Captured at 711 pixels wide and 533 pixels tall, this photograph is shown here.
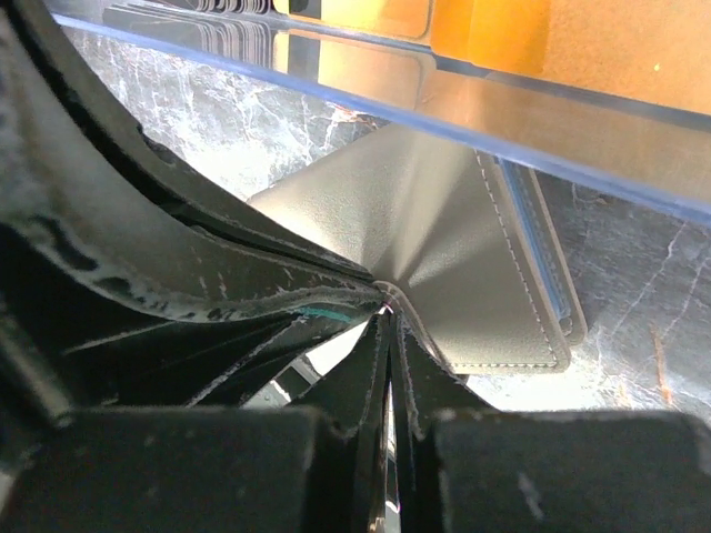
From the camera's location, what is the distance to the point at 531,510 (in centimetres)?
2.9

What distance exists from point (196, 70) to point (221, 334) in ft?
0.430

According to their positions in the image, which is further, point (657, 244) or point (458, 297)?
point (458, 297)

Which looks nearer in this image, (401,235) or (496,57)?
(496,57)

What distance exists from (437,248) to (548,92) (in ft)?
0.173

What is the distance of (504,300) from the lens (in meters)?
0.128

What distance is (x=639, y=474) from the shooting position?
0.029 meters

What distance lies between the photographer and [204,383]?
0.107 meters

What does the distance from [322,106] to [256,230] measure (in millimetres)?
73

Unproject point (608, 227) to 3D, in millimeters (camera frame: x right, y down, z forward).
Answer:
(63, -10, 113)

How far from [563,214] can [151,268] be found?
9.8 cm

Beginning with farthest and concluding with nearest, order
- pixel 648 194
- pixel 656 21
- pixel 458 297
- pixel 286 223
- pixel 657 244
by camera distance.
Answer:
pixel 286 223 → pixel 458 297 → pixel 657 244 → pixel 656 21 → pixel 648 194

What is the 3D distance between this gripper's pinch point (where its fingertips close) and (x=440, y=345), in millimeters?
17

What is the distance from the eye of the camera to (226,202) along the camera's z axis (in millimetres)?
100

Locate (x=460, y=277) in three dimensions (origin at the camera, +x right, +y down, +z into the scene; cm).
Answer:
(3.0, 0.3, 13.2)

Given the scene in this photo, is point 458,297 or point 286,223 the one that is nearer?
point 458,297

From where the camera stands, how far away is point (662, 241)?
0.107 metres

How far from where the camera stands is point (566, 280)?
125 millimetres

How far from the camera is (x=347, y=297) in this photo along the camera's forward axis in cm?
12.3

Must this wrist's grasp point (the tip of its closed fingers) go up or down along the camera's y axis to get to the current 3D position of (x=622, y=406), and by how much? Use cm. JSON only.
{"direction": "down", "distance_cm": 2.2}

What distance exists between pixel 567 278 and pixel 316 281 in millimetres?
67

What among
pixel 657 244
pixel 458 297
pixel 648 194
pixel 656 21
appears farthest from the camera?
pixel 458 297

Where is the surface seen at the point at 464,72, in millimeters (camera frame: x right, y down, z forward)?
(24, -43, 104)

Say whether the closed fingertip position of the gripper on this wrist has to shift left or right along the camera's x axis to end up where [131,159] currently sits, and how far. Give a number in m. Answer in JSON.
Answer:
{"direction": "left", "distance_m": 0.044}

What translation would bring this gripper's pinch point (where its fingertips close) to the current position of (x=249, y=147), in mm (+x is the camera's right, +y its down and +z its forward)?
(-52, -64, 40)

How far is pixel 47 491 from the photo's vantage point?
0.032m
